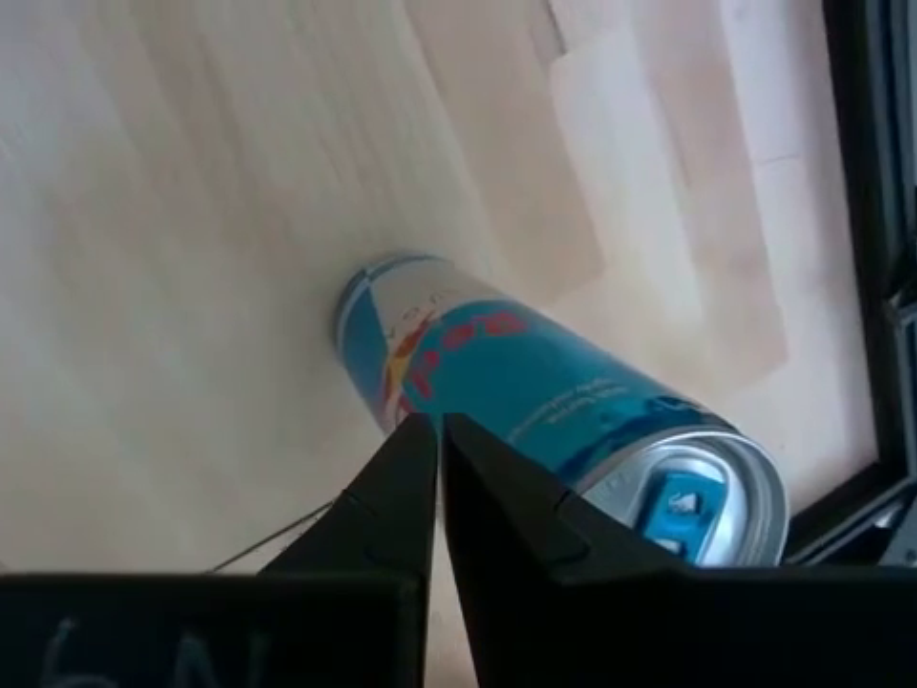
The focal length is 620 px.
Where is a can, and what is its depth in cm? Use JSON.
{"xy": [451, 350], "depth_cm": 16.1}
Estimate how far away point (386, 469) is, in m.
0.081
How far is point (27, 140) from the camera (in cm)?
17.0
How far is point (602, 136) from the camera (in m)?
0.268
